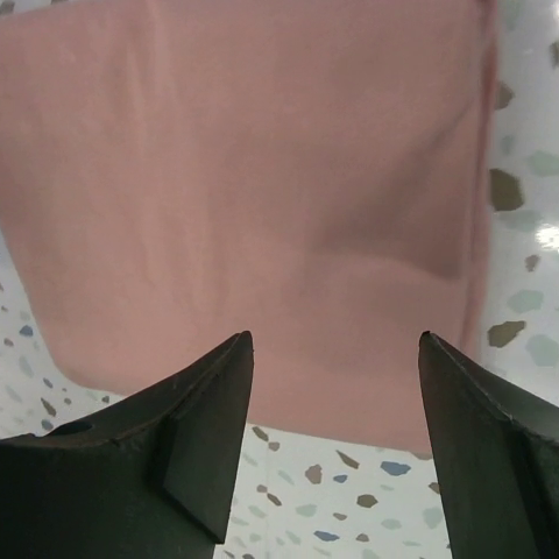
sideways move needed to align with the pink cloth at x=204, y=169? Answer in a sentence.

That's 57 millimeters left.

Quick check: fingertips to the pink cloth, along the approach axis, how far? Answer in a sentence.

That'd be 83 millimeters.

